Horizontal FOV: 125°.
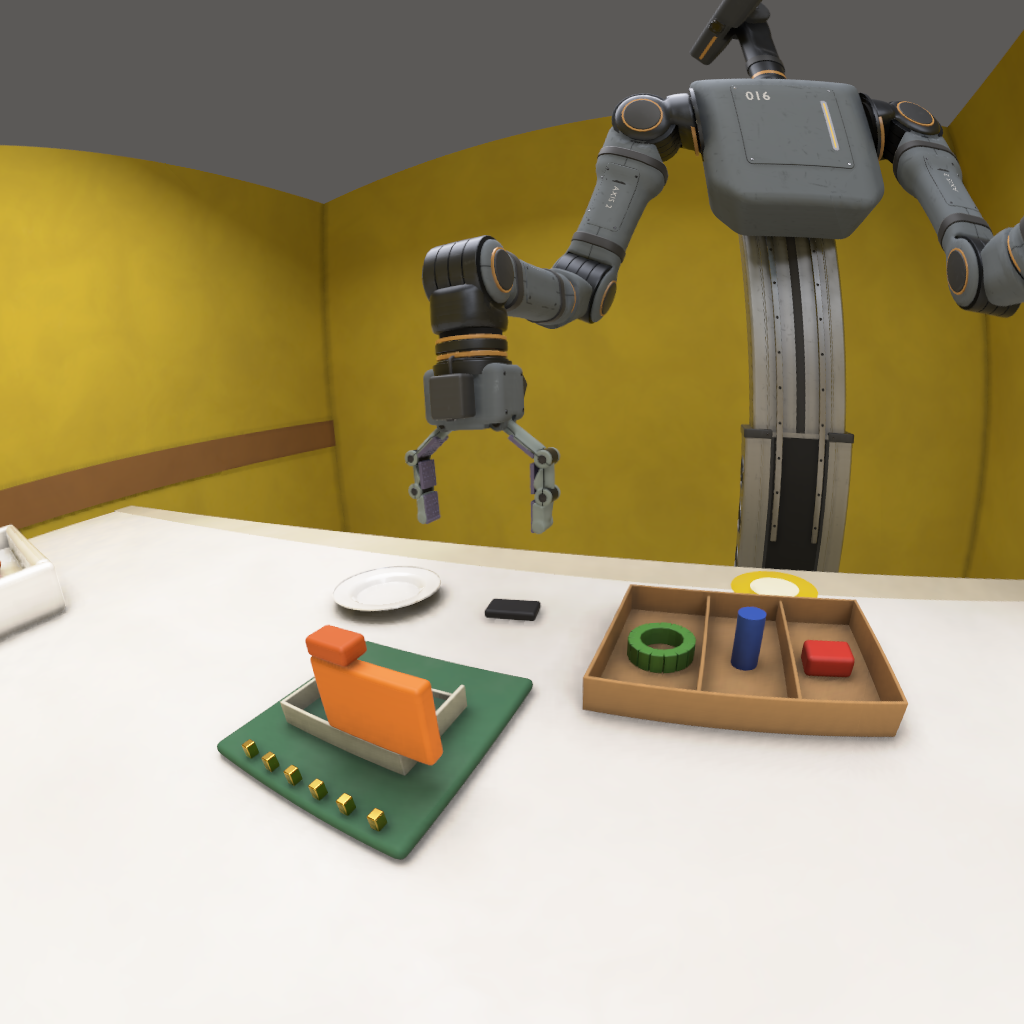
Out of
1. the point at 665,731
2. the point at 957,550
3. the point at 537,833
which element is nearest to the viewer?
the point at 537,833

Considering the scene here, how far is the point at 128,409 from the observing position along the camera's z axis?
1414 mm

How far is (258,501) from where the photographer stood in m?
2.093

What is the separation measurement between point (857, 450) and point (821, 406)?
1191 mm

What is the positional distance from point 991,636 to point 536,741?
0.441 m

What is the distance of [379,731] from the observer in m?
0.221

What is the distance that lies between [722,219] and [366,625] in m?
0.777

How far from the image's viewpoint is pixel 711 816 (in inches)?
7.60

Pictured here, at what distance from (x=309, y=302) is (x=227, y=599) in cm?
229.9

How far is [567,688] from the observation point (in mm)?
324

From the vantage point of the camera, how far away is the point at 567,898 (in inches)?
6.23

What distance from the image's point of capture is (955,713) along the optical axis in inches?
8.04

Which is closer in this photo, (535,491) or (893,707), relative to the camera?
(893,707)

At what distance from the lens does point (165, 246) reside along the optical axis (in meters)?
1.411

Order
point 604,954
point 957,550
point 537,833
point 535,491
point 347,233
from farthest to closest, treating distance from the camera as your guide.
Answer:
point 347,233 > point 957,550 > point 535,491 > point 537,833 > point 604,954

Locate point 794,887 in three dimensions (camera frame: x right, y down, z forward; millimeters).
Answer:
(128, 171, 137)

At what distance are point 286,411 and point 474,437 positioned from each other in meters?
1.012

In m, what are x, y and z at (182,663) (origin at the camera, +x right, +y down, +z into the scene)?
(-0.309, 0.142, 0.350)

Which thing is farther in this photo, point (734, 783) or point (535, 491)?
point (535, 491)

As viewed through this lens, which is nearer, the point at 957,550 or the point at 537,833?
the point at 537,833

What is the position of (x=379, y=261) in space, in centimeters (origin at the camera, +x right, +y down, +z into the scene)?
(-69.1, -130.7, 214.7)

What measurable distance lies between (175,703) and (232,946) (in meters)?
0.233

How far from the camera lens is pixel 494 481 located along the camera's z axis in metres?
2.193
